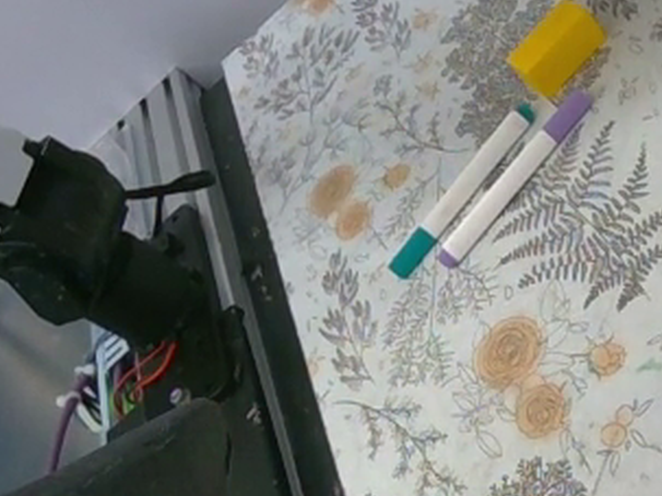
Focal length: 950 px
<question>From where this photo was taken, how far away is the spot at 145,51?
a: 44.4 cm
b: 22.1 cm
c: 89.3 cm
d: 179.7 cm</question>
<answer>c</answer>
<question>From where this photo was taken, how far away is the spot at 103,114?
a: 190.0 cm
b: 92.5 cm
c: 45.0 cm</question>
<answer>b</answer>
<question>From where this photo was taken, how far away is the spot at 256,167?
a: 41.1 cm
b: 72.2 cm</question>
<answer>b</answer>
